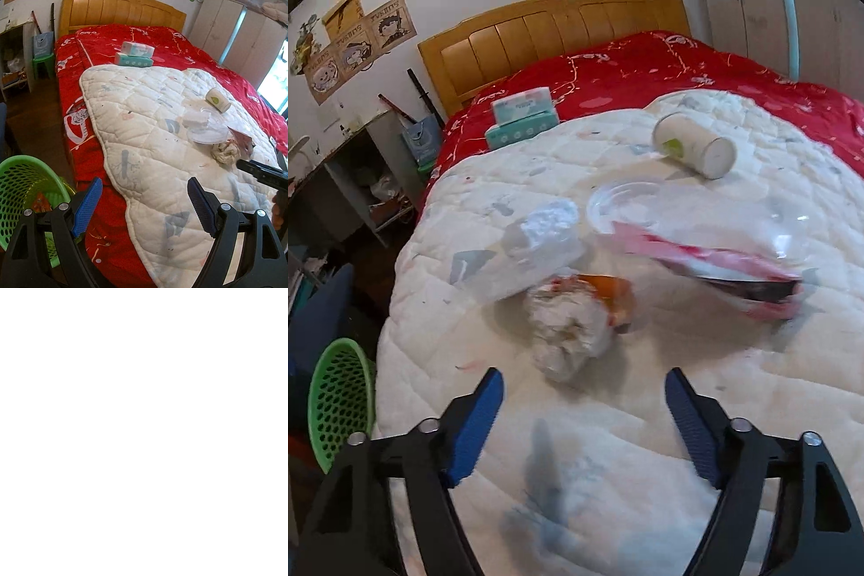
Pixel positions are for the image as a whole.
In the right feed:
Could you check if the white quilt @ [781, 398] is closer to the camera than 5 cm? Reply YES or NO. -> NO
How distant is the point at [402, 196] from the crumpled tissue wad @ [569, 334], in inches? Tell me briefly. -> The crumpled tissue wad @ [569, 334] and the point at [402, 196] sit about 65.6 in from each other.
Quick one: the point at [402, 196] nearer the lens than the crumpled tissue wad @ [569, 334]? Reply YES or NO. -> NO
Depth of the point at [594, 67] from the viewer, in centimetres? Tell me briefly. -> The point at [594, 67] sits 98.8 cm from the camera.
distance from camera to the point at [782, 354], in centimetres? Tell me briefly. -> Relative to the camera, the point at [782, 354] sits at a depth of 12.9 cm.
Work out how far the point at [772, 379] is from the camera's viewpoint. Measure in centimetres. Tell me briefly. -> The distance from the camera to the point at [772, 379] is 12.4 cm.
